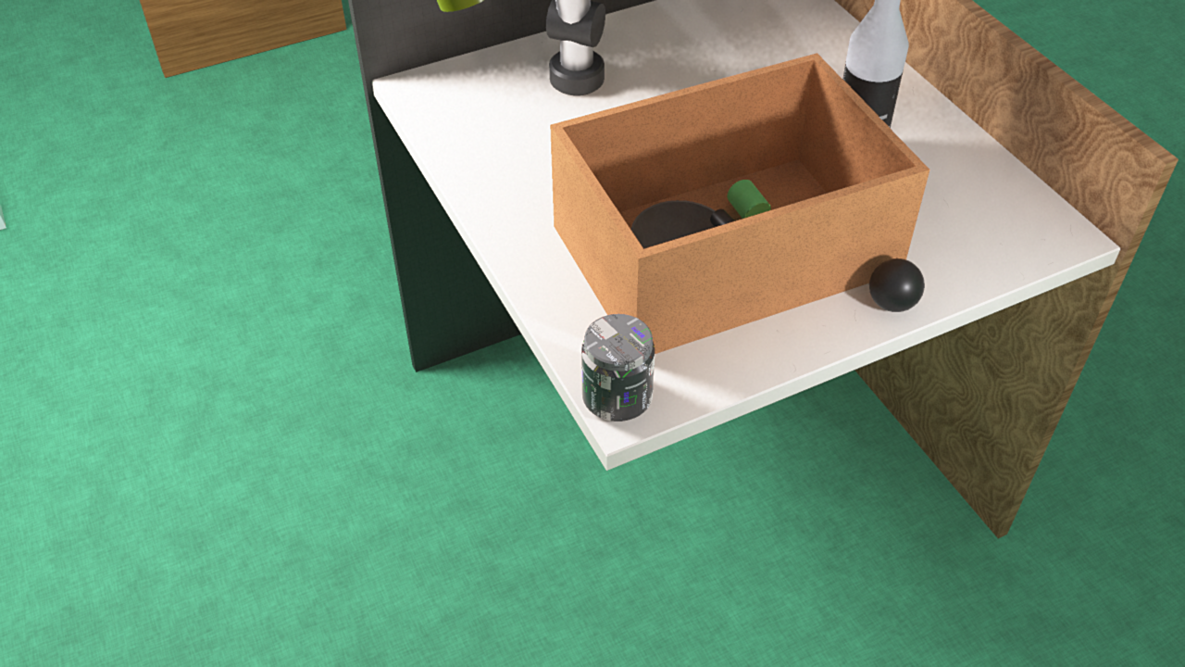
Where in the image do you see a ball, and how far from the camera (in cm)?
(896,285), 144.4 cm

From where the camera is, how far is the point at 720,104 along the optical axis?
155.2cm

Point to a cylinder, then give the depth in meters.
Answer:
(747, 199), 1.575 meters

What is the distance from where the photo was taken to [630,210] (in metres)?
1.616

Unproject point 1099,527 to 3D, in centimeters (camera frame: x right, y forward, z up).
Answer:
(88.1, 207.7, -33.7)

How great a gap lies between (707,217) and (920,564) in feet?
2.703

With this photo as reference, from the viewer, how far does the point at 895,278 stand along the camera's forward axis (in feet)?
4.740

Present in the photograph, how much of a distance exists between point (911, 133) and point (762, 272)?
460mm

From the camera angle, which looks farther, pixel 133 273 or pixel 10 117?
pixel 10 117

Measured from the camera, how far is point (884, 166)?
148.3cm

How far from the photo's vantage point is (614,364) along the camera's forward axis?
1301 mm

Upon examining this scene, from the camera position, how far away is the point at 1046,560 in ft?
6.667

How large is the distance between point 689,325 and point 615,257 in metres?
0.128

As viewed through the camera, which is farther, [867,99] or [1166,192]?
[1166,192]

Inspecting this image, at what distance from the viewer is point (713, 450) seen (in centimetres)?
219.2

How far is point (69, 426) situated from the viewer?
2.236m

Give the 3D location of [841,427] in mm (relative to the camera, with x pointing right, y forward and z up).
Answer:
(465, 2228, -175)

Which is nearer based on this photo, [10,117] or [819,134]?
[819,134]

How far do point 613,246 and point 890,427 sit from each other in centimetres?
103.4
